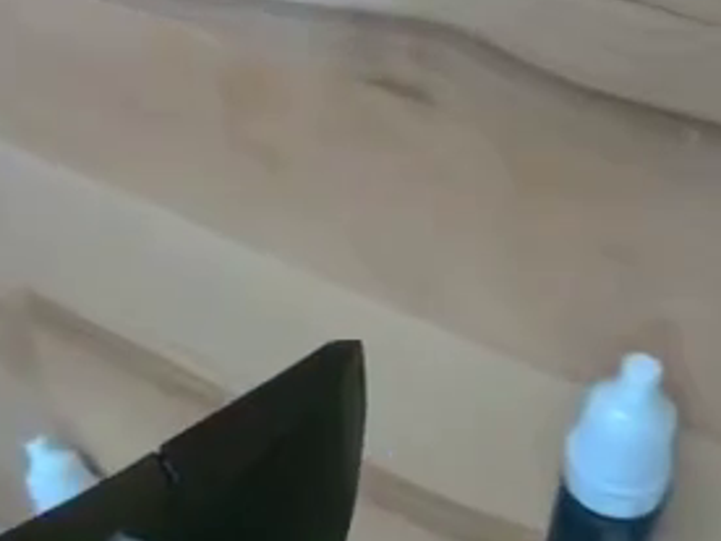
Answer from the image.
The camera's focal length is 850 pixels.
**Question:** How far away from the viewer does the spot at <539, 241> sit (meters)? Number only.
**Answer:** 0.140

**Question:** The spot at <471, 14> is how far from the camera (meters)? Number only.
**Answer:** 0.128

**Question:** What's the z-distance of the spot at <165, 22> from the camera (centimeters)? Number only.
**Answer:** 16.8

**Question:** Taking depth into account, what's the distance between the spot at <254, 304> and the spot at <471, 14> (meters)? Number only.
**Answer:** 0.088

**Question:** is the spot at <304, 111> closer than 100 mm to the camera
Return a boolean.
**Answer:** false

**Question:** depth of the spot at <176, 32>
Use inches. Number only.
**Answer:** 6.6

